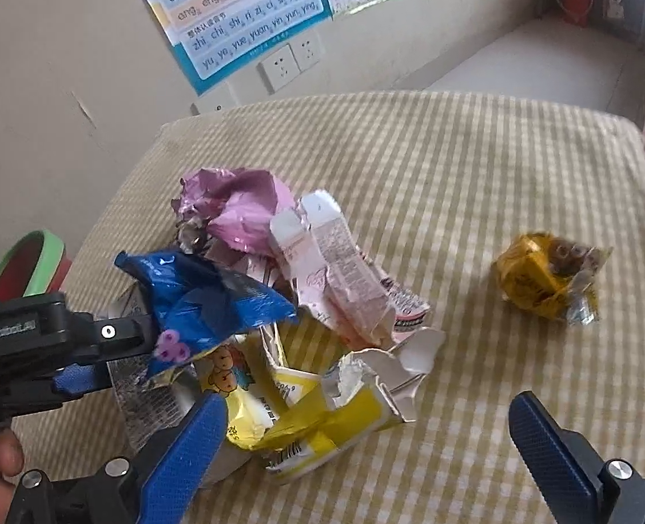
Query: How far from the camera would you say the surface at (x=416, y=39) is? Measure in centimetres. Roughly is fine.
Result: The camera is 95 centimetres from the surface at (x=416, y=39).
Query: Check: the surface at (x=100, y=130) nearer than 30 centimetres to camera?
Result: Nope
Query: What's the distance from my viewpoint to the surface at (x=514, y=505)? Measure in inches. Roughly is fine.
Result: I'd say 4 inches.
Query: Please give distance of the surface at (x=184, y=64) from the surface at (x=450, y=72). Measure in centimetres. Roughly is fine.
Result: I'd say 99 centimetres.
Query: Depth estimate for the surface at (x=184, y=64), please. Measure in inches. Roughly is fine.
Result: Around 22 inches.
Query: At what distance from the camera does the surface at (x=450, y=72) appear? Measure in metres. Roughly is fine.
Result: I'd say 1.13 metres.
